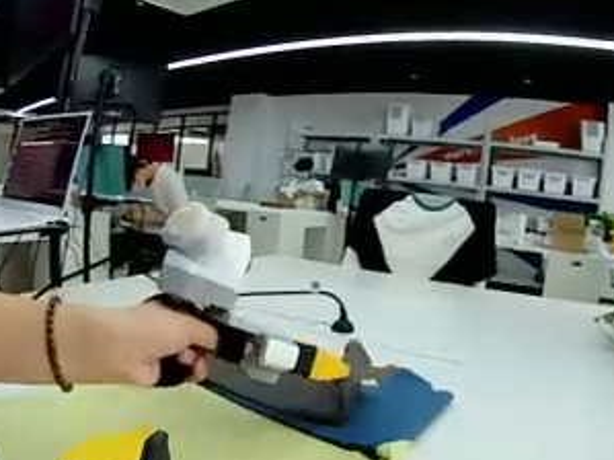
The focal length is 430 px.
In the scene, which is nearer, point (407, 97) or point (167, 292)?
point (167, 292)

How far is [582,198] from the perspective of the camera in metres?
4.258

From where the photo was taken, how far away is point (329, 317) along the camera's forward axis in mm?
768

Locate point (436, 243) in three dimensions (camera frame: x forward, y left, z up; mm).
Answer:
(1273, -390, -40)

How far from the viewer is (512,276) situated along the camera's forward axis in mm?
4457

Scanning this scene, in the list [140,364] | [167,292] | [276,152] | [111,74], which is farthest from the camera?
[276,152]

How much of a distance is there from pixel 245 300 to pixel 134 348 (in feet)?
1.809

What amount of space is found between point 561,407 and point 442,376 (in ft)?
0.523

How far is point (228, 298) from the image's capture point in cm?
32.3

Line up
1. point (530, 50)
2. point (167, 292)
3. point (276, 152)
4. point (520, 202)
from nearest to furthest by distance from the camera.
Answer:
point (167, 292)
point (530, 50)
point (520, 202)
point (276, 152)

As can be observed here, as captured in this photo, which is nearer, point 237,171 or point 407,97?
point 407,97

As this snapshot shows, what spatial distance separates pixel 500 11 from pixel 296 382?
3.811 metres

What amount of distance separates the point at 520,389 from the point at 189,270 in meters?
0.419

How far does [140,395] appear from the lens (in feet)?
1.363

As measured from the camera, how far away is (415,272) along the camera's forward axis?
49.99 inches

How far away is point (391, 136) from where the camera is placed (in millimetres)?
5480

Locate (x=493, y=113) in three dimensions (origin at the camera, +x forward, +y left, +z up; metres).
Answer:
(4.909, -2.272, 1.483)

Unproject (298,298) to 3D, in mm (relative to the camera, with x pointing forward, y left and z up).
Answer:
(899, 19, -142)

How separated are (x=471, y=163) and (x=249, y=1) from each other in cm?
322.2

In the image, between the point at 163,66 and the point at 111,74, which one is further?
the point at 163,66

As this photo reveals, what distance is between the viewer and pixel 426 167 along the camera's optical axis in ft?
17.322

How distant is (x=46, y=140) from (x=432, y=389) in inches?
41.28

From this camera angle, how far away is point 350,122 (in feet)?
18.676
